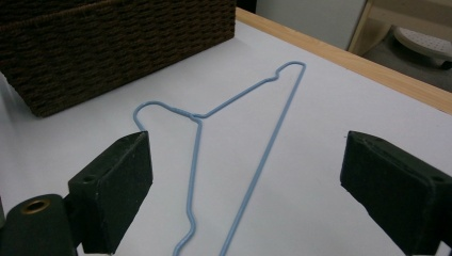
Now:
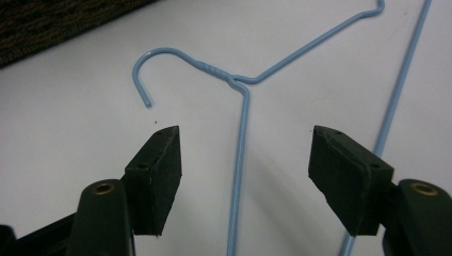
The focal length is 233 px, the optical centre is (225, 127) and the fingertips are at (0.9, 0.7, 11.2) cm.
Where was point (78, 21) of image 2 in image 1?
[100, 88]
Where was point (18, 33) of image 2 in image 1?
[65, 95]
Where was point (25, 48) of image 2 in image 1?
[66, 104]
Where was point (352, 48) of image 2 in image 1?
[260, 97]
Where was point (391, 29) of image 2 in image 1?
[282, 87]
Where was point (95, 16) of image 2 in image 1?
[110, 85]
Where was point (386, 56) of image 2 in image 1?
[278, 100]
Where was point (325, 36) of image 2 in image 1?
[246, 91]
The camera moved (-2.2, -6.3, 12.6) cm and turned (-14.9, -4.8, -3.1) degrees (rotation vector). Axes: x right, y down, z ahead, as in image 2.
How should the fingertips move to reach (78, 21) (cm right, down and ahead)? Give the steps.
Same point in image 1: (100, 88)
Lens distortion: small
Corrected for the turn = (100, 88) rotated by (14.9, 4.8, 3.1) degrees = (119, 18)
Shift in x = 119 - 78 = 41 px
Pixels from centre = 119 - 225 = -106 px
Depth = (focal length · move right - pixels from centre · move ahead) / shift = (233 · (-2.2) - (-106) · 12.6) / 41 = (-512.6 - (-1335.6)) / 41 = 823 / 41 = 20.1 cm
Right of the camera ≈ -12.8 cm
Down from the camera ≈ -9.3 cm
Offset = (right, down, depth) - fingertips = (-12.8, -9.3, 20.1) - (0.9, 0.7, 11.2) = (-13.7, -10.0, 8.9) cm
Between the fingers? no
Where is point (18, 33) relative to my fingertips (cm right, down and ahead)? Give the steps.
Same point in image 1: (65, 95)
Lens distortion: small
Corrected for the turn = (65, 95) rotated by (14.9, 4.8, 3.1) degrees = (85, 24)
Shift in x = 85 - 18 = 67 px
Pixels from centre = 85 - 225 = -140 px
Depth = (focal length · move right - pixels from centre · move ahead) / shift = (233 · (-2.2) - (-140) · 12.6) / 67 = (-512.6 - (-1764)) / 67 = 1251.4 / 67 = 18.7 cm
Right of the camera ≈ -16.8 cm
Down from the camera ≈ -7.6 cm
Offset = (right, down, depth) - fingertips = (-16.8, -7.6, 18.7) - (0.9, 0.7, 11.2) = (-17.7, -8.3, 7.5) cm
Between the fingers? no
